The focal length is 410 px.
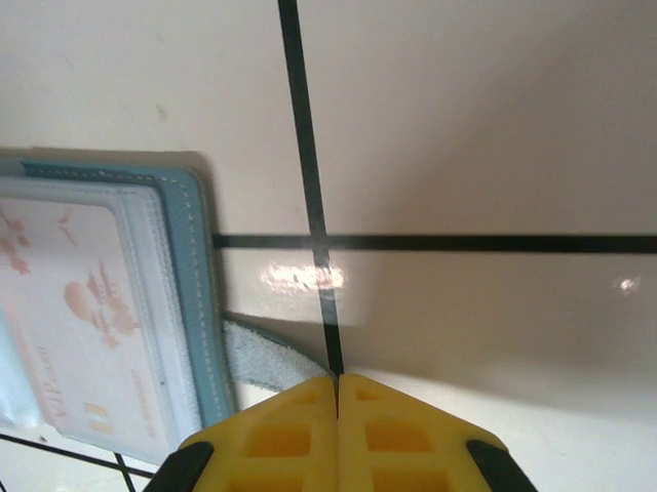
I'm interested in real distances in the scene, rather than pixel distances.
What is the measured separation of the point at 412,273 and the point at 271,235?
3.4 centimetres

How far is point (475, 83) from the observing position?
0.236 ft

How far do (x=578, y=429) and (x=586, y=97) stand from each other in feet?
0.236

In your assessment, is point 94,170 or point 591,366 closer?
point 591,366

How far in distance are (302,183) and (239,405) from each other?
7.5 cm

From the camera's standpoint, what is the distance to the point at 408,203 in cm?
8.4

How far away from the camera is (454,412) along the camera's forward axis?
0.330ft

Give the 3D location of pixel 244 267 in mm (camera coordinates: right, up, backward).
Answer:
(-21, -4, -105)

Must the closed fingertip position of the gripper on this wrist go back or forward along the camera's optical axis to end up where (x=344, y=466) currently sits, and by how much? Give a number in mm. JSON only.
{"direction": "back", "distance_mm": 36}

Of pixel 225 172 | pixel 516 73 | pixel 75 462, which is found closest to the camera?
pixel 516 73

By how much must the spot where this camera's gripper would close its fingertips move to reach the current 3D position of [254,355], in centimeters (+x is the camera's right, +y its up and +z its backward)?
(-2.3, 0.5, -1.9)

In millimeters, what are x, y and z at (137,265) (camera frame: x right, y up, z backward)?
(-51, -4, -107)

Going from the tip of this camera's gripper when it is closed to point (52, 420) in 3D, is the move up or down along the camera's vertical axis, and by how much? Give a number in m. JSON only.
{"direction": "down", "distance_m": 0.029}

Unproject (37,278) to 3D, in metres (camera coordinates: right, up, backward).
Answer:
(-0.087, -0.008, -0.120)

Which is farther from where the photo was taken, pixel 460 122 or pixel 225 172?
pixel 225 172

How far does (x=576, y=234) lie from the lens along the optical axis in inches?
2.99

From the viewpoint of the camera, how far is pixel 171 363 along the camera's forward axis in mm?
119

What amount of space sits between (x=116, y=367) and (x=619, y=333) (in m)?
0.133

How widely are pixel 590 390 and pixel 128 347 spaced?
12.1 centimetres

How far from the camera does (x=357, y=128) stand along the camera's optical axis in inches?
3.22

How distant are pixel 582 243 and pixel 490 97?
0.033 metres

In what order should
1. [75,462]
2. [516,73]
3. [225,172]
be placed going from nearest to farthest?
[516,73] < [225,172] < [75,462]

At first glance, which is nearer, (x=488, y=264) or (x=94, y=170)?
(x=488, y=264)

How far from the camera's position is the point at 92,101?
0.330ft

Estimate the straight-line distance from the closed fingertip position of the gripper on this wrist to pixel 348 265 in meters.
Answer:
0.031

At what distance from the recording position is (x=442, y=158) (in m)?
0.079

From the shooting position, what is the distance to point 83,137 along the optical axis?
10.6 centimetres
